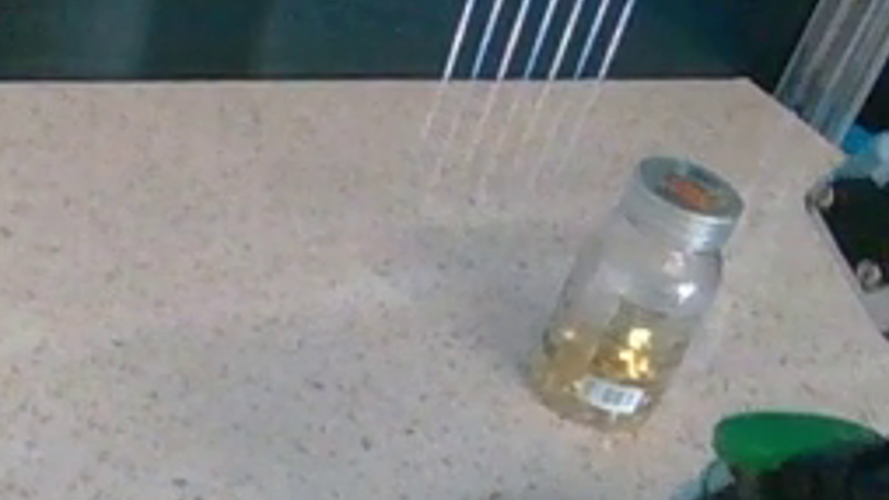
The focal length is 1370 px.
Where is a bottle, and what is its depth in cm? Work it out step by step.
Location: (645, 277)
Edge pixels: (577, 418), (702, 168)
Apparent size = √((702 − 577)² + (418 − 168)²) = 280 px
Real size ≈ 10.1 cm
Distance from the camera = focal length × real size ÷ apparent size = 1370 × 10.1 ÷ 280 = 49.4 cm
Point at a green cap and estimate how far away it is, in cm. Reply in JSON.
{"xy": [754, 435], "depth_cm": 34.2}
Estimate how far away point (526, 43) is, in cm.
74.2
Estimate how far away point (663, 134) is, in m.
0.741
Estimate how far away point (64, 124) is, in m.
0.591
